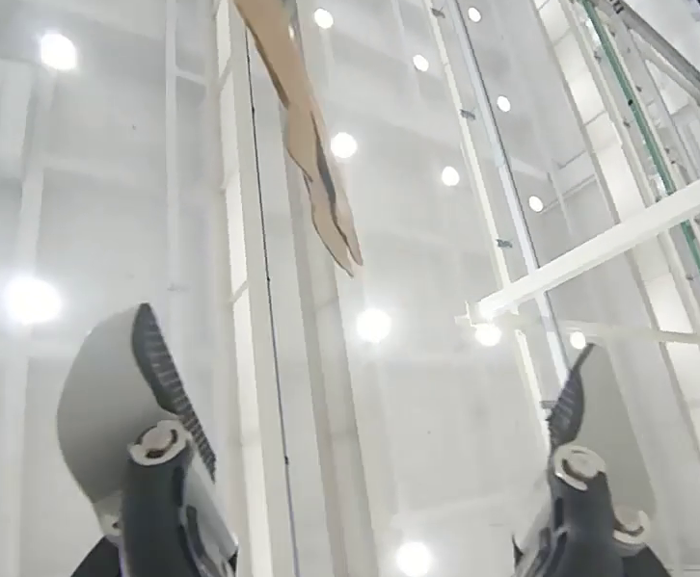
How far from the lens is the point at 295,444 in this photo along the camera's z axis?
4.024 m

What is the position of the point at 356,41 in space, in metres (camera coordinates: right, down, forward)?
(0.080, -3.078, 6.042)

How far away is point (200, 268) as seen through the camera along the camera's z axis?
4.827m

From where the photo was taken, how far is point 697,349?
5323 millimetres

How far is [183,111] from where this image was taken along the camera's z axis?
539.6 cm

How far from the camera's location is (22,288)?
382.2 centimetres

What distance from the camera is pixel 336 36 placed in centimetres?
605.5

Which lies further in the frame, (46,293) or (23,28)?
(23,28)

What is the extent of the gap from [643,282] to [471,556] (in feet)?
13.794

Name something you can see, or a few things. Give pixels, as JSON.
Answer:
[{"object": "carton", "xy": [265, 40]}]

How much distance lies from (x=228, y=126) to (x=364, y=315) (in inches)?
104.79

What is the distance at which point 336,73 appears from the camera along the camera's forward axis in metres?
5.924

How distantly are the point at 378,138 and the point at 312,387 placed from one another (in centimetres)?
318.4

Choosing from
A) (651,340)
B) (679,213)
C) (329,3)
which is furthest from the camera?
(329,3)

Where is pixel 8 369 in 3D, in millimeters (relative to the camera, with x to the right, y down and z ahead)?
(-2654, 617, 3513)

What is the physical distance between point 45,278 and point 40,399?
3.445 feet

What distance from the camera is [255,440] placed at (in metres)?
3.787

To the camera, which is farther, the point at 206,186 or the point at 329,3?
the point at 329,3
